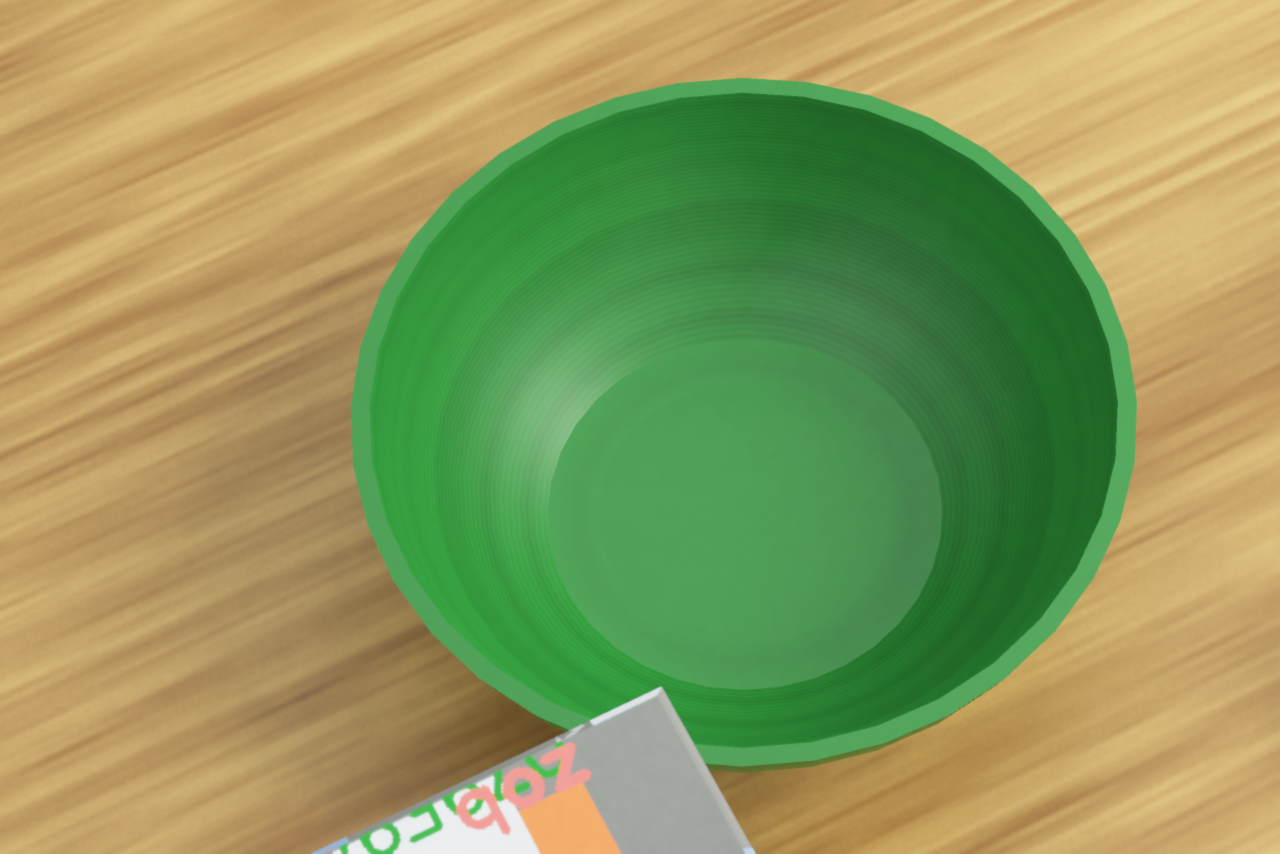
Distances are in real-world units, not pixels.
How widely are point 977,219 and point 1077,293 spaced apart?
0.081 ft

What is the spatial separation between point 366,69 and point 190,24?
3.5 centimetres

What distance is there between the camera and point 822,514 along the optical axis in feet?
1.923

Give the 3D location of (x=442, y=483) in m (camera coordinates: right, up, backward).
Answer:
(-0.032, -0.009, -0.573)

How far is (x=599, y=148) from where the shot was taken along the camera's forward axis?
58.5cm

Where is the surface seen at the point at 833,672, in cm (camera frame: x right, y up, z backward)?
(3.1, -4.0, -57.1)

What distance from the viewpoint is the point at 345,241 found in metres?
0.620

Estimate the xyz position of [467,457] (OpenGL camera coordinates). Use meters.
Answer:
(-0.029, -0.005, -0.580)

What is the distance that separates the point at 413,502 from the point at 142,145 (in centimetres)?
10.7

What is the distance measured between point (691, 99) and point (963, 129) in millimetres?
66

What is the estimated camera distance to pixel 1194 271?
2.005 feet

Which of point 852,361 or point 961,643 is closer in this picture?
point 961,643

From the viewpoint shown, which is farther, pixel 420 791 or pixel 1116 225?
pixel 1116 225

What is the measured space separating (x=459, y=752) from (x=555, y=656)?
2.4 centimetres

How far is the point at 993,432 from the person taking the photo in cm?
58.3

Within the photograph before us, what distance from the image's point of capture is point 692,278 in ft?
1.970

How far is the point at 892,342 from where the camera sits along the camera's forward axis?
0.596m

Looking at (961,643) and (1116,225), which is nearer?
(961,643)

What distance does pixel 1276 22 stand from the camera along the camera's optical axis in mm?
636

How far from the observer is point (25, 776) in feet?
1.879

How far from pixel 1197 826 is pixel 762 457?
95 mm
